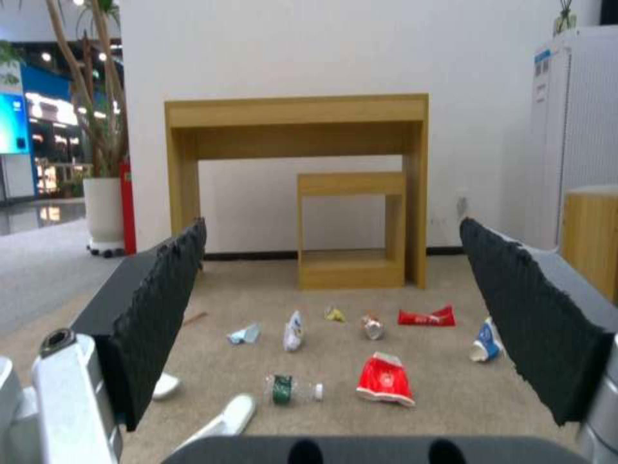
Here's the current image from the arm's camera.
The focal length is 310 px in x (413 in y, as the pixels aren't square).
What depth would a depth sensor at the camera report for the surface at (584, 52)? Answer in feet. Number only. 5.0
Tell me if the surface at (192, 397) is beyond 6 ft from the camera. No
Where along the depth axis is the surface at (552, 213), counting from the camera? Answer in feet. Number only. 5.5
Measure how far the surface at (192, 397) and the surface at (584, 52) are from each other. Answer in feet. Number only. 6.8
Depth of the surface at (364, 66) from the viewer? Answer in feet. Number only. 6.8
At what distance from the camera does the surface at (479, 54) appear? Answer in feet. Number only. 6.8
How far do you reckon the surface at (278, 63) is from the surface at (479, 54)? Answer in feet. Number only. 4.4
